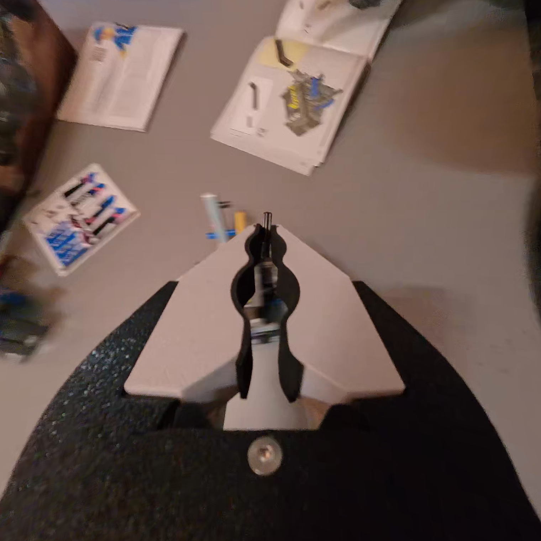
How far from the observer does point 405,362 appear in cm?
7.2

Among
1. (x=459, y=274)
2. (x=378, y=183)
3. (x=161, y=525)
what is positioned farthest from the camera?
(x=378, y=183)

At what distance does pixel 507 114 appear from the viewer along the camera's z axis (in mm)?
248

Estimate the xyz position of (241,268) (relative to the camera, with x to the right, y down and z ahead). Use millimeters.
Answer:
(-10, -1, 102)

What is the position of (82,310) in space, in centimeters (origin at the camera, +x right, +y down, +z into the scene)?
(-15.7, 3.3, 23.9)

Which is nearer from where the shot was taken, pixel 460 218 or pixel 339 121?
pixel 460 218

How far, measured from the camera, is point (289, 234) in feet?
0.403

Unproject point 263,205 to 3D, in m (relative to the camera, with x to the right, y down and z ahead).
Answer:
(-0.006, -0.058, 0.248)

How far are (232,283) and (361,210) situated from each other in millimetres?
177

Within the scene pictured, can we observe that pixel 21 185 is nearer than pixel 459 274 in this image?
No

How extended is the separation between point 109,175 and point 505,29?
40.9cm

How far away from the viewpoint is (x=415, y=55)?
273 mm

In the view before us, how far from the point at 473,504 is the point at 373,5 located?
15.73 inches

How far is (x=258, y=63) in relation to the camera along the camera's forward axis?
0.903ft

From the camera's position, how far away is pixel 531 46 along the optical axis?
0.889 ft

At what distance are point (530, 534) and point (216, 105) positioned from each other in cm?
32.7

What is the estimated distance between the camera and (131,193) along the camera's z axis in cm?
26.4

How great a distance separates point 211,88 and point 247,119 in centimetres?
5.8

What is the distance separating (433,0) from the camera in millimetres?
288

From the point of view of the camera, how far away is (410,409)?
0.063 meters

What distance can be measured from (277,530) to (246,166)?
25.6cm

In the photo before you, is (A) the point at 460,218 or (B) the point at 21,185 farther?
(B) the point at 21,185

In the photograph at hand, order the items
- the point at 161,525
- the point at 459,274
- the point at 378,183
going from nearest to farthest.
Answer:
the point at 161,525
the point at 459,274
the point at 378,183
